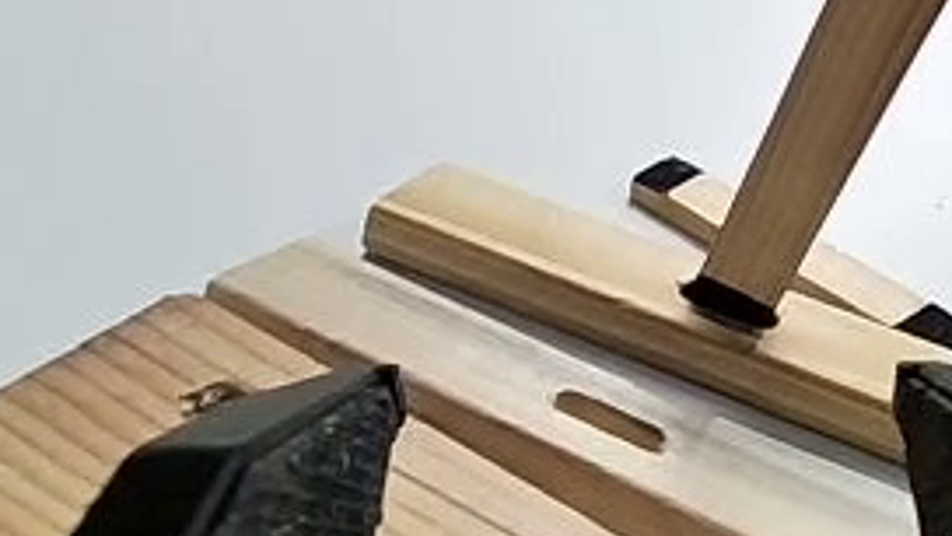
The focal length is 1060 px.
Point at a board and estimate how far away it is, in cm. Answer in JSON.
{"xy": [775, 523], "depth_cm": 24.5}
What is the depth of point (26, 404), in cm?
22.2
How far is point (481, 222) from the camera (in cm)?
31.7
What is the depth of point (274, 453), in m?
0.07
